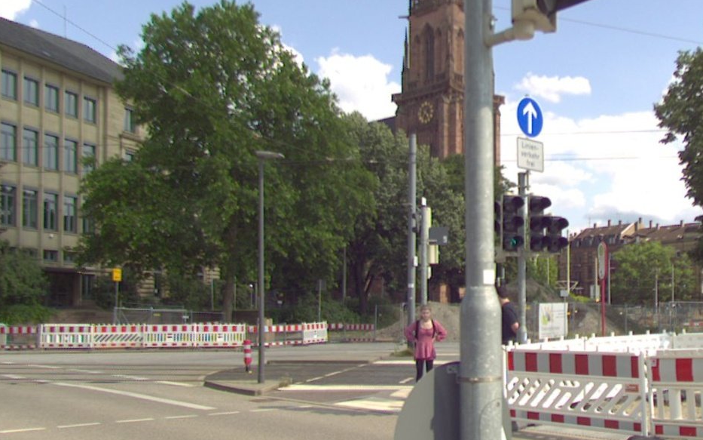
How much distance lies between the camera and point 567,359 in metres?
8.87

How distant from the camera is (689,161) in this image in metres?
46.3

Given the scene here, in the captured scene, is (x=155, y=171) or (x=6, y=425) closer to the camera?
(x=6, y=425)

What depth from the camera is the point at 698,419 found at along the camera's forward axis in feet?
35.1

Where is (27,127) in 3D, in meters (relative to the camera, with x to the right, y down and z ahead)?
(-23.12, -6.32, 59.86)

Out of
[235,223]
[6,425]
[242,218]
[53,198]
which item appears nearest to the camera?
[6,425]

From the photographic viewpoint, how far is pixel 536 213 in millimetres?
10290

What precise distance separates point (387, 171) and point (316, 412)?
145 feet

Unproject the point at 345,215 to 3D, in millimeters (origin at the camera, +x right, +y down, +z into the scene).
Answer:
(-278, -251, 49307)

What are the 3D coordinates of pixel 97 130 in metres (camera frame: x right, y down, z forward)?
(-20.08, -6.81, 65.56)

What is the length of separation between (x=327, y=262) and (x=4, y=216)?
87.2 feet

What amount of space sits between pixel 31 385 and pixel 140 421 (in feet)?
28.5

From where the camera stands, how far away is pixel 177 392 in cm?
1672

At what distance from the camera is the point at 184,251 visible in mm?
46724

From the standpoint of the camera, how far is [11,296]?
41763 mm

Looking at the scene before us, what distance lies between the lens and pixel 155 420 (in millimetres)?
11759

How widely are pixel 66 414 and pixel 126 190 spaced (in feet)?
115

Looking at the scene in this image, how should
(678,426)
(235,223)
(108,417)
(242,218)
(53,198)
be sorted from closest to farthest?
(678,426) → (108,417) → (242,218) → (235,223) → (53,198)

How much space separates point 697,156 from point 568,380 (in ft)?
133

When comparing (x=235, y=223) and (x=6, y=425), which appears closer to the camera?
(x=6, y=425)

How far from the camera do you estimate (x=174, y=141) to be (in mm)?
48872

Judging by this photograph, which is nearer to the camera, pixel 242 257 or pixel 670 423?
pixel 670 423

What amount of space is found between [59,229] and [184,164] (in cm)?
1848
